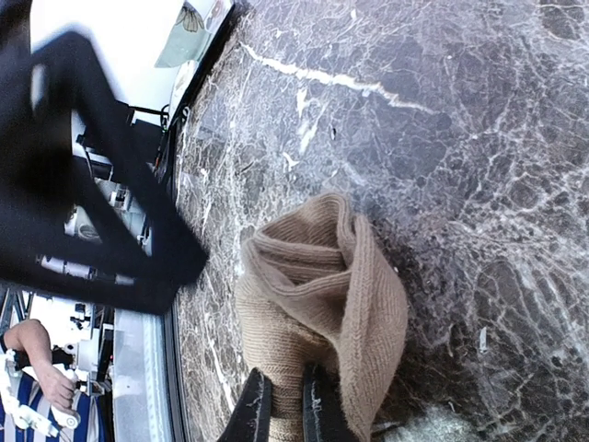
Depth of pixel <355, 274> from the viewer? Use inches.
approximately 3.2 inches
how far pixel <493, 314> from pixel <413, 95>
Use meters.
approximately 0.075 meters
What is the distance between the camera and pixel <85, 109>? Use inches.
approximately 2.7 inches
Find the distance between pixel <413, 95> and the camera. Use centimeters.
approximately 9.8 centimeters
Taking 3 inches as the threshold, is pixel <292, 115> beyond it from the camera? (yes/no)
yes
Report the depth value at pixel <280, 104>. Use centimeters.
approximately 18.0 centimeters
